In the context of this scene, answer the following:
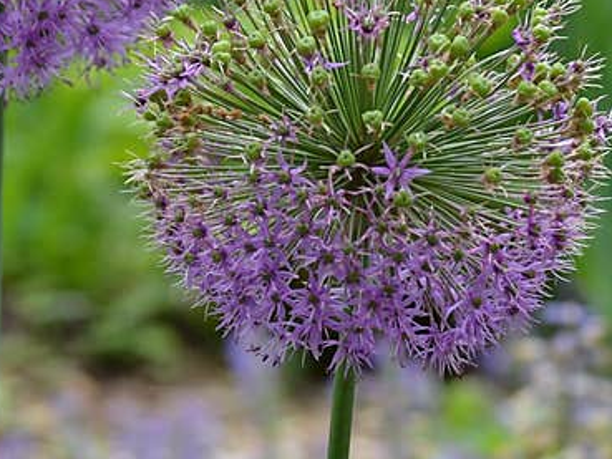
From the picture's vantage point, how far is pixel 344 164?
3.94ft

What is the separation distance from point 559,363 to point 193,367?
2061 millimetres

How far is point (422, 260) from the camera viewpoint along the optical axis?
122 cm

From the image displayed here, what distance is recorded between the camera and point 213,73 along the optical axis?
1258 mm

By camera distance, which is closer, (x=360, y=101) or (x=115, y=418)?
(x=360, y=101)

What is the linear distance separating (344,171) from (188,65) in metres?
0.14

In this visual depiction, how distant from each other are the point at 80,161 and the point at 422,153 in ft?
14.9

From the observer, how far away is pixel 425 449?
14.4 ft

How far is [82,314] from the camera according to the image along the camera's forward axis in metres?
5.36

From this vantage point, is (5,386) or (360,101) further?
(5,386)

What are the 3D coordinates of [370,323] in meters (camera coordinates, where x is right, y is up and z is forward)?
(0.04, -0.06, 1.22)

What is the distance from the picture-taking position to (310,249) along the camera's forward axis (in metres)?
1.22

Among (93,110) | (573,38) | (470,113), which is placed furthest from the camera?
(93,110)

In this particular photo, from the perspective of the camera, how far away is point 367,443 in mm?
4972

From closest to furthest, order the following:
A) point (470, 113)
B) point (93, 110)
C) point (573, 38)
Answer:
point (470, 113)
point (573, 38)
point (93, 110)

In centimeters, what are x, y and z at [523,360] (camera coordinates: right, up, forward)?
(48, -29, 390)

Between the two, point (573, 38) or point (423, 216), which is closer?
point (423, 216)

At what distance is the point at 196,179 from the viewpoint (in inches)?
50.1

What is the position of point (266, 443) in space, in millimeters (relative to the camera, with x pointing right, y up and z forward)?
(-90, -485, 4070)

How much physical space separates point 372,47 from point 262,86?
0.08 metres

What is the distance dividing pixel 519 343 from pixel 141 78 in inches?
119

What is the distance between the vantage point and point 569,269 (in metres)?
1.29

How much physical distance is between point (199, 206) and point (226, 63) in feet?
0.34
